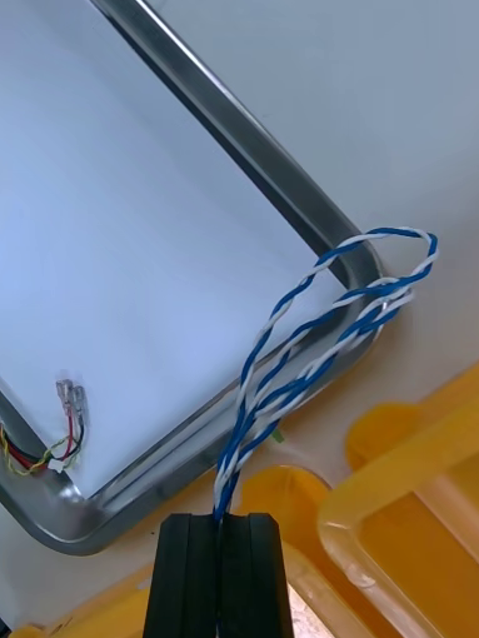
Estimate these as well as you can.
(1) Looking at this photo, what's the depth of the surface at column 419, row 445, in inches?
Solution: 7 in
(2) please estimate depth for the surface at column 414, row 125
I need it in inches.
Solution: 8 in
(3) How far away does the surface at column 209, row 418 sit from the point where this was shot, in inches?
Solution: 10 in
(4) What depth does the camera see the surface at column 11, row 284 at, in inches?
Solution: 11 in
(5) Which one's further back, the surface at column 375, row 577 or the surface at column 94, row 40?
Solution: The surface at column 94, row 40
